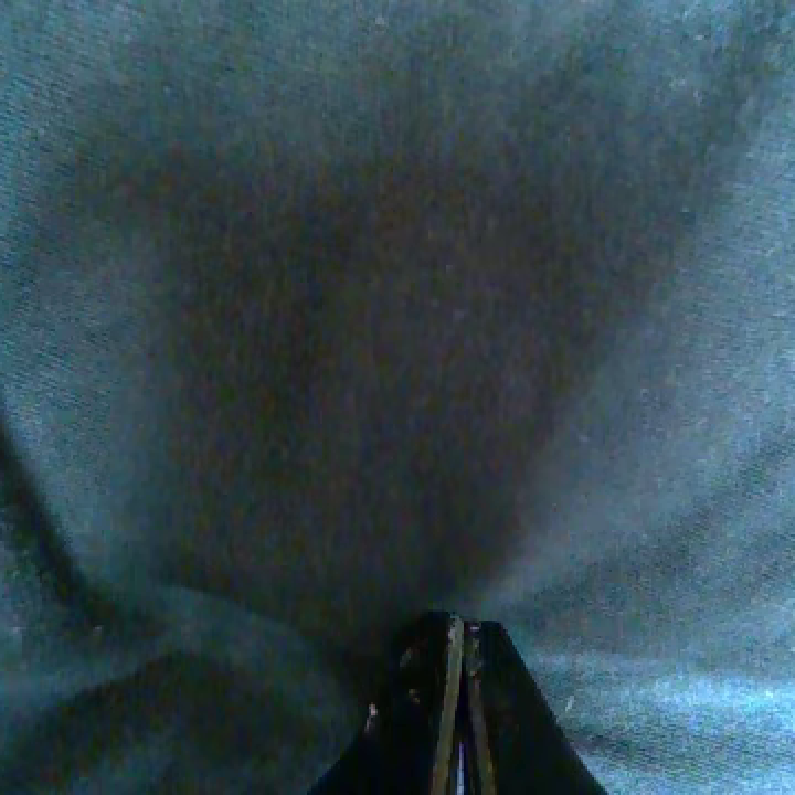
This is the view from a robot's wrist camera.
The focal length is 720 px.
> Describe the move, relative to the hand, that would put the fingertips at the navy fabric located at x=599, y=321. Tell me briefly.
Move 1.8 cm right, 4.1 cm up and 1.5 cm forward.
